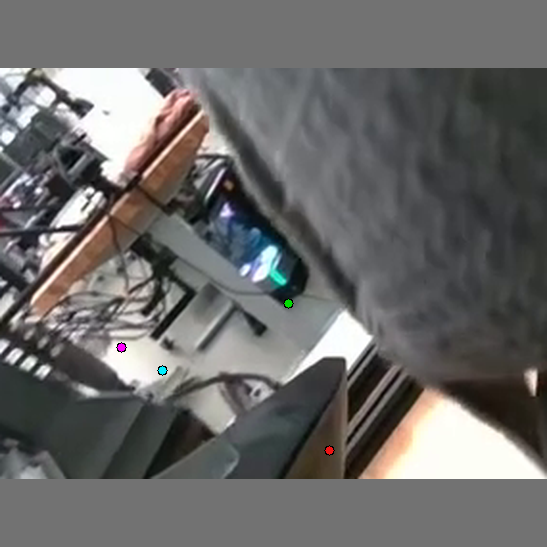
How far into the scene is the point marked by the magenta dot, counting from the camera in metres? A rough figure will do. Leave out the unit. 3.1
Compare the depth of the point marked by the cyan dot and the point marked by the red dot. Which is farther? point marked by the cyan dot
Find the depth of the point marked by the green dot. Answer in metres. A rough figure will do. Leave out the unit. 2.5
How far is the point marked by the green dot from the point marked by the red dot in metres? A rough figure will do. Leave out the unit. 2.4
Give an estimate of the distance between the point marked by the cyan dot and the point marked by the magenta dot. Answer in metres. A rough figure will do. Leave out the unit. 0.3
